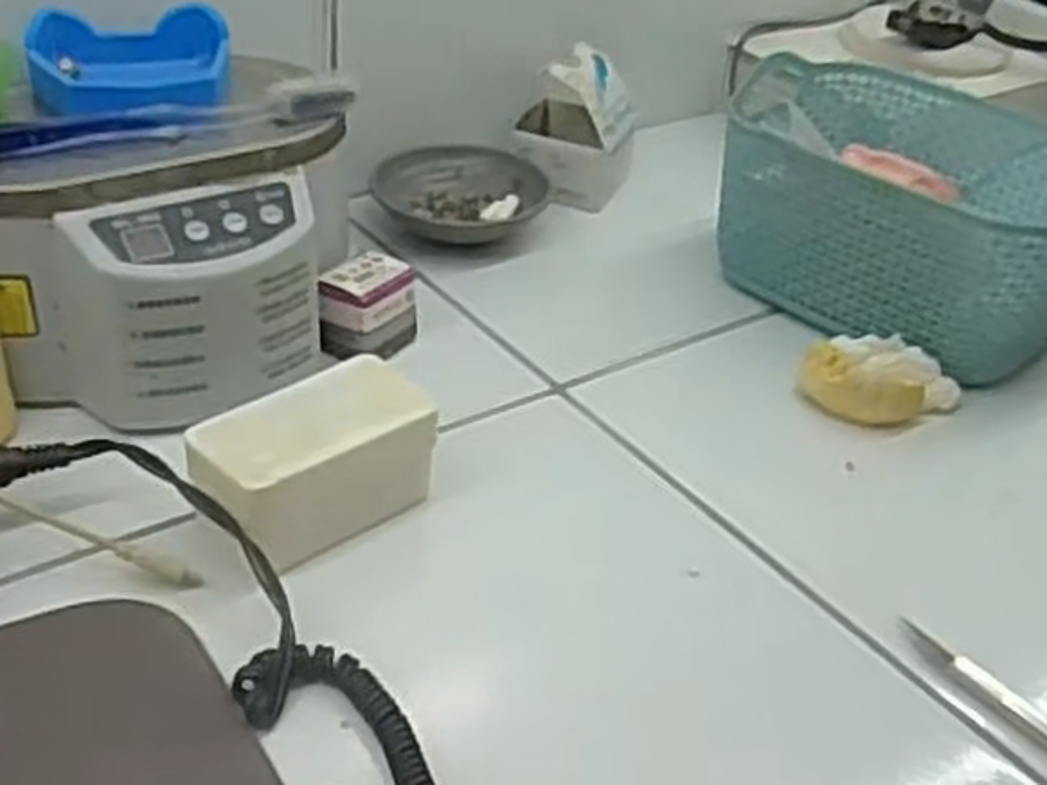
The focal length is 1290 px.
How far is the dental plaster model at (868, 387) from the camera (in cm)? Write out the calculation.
Opposite edges: (796, 378), (961, 394)
True size ≈ 7.0 cm
Size in the image = √((961 − 796)² + (394 − 378)²) = 166 px
Depth = focal length × true size / size in the image = 1290 × 7.0 / 166 = 54.4 cm
